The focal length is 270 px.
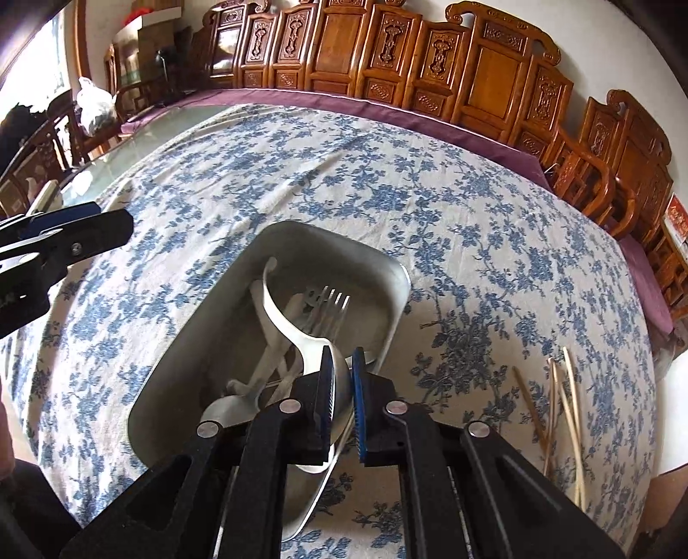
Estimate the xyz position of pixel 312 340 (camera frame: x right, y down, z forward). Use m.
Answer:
(-0.016, 0.027, 0.139)

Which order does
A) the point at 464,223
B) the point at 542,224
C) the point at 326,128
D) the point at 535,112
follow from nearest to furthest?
the point at 464,223 < the point at 542,224 < the point at 326,128 < the point at 535,112

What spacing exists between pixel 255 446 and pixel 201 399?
5.69 inches

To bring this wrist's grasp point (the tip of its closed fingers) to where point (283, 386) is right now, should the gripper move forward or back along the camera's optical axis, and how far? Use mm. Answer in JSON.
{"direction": "forward", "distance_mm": 49}

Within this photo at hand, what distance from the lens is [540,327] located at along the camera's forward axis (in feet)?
0.754

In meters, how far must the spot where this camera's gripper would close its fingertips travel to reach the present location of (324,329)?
0.079

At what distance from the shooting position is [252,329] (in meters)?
0.207

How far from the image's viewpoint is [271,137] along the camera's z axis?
16.20 inches

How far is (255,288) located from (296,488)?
6.18 inches

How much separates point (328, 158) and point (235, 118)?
31.8cm

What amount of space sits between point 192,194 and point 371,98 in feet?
3.372

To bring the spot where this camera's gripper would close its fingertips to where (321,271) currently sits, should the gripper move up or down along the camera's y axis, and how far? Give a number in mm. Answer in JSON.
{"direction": "up", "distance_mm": 53}

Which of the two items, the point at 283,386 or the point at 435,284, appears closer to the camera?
the point at 283,386

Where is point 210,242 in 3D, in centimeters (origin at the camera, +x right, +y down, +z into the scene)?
(-14.2, -5.2, 25.9)

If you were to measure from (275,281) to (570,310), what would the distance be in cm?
35.6

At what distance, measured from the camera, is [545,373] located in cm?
20.0

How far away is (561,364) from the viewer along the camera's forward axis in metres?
0.205

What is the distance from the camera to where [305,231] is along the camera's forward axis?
0.684 ft

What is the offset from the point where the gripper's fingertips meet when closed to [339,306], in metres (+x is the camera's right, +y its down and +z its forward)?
(-0.004, -0.024, 0.081)

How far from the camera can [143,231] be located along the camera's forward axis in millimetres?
264

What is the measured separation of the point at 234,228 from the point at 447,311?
0.235 m

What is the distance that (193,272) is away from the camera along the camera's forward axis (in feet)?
0.769

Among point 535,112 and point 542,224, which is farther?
point 535,112

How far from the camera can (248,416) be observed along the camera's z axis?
0.500 feet

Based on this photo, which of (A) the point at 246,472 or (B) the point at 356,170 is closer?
(A) the point at 246,472

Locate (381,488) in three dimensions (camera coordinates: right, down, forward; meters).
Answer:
(0.027, 0.139, 0.147)

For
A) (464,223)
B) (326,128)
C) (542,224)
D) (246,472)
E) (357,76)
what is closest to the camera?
(246,472)
